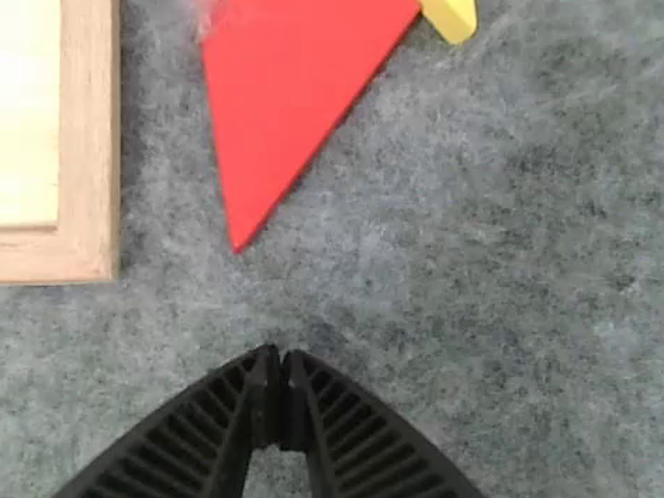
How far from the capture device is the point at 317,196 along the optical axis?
0.146 m

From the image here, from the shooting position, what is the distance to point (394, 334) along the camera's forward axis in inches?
5.74

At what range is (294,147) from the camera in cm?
13.8

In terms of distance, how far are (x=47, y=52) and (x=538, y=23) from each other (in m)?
0.114

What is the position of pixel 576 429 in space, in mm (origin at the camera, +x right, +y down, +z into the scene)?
(56, 41, 149)

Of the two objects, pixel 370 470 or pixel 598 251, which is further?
pixel 598 251

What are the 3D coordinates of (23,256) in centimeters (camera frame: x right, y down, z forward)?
(-6.2, 0.2, 12.6)

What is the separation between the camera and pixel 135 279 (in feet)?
0.458

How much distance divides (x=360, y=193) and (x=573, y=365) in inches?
2.48

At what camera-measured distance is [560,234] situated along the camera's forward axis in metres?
0.153

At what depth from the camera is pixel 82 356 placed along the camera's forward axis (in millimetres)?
137

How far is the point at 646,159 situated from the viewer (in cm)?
15.7

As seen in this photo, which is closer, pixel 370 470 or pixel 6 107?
pixel 370 470

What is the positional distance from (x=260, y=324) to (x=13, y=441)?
0.189 ft

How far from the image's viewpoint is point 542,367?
14.9 centimetres

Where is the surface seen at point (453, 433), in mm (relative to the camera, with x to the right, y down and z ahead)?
(27, 42, 145)

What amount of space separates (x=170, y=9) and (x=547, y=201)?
3.87 inches

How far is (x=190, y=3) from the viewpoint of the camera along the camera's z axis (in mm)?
146

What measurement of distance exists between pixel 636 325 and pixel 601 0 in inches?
3.09

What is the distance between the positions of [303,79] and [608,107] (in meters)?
0.074
